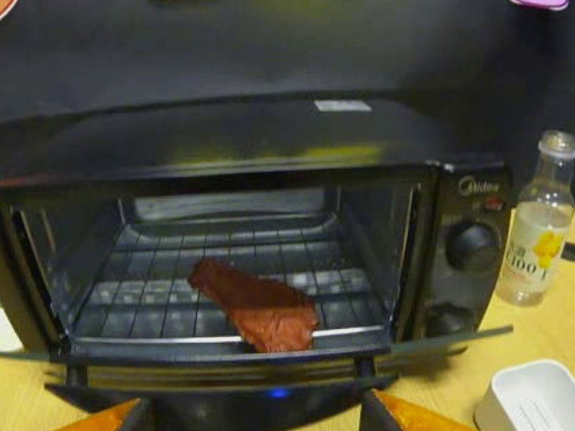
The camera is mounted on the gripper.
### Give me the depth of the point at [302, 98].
56.4 cm.

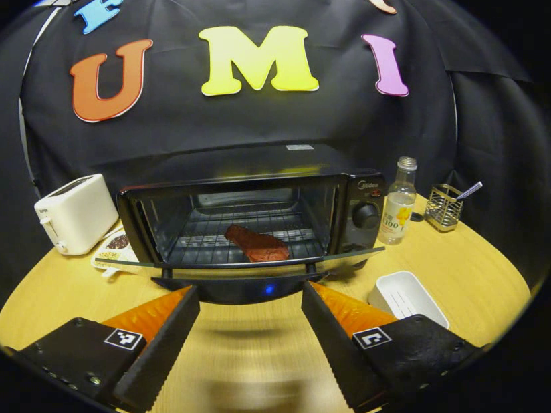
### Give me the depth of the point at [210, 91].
47.1 cm.

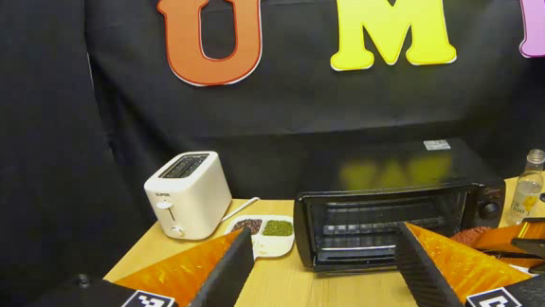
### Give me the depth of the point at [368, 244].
48.5 cm.

